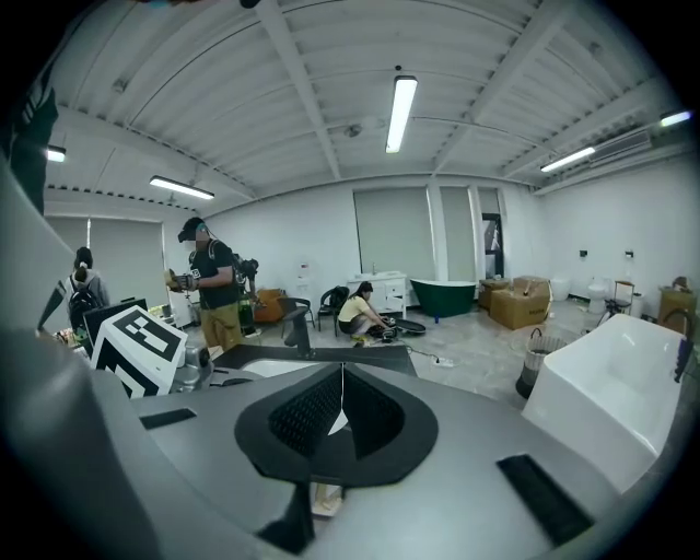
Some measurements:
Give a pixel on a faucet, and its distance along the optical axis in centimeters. 296,327, 61 cm
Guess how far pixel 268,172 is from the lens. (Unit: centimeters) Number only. 253
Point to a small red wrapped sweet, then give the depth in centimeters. no small red wrapped sweet in view
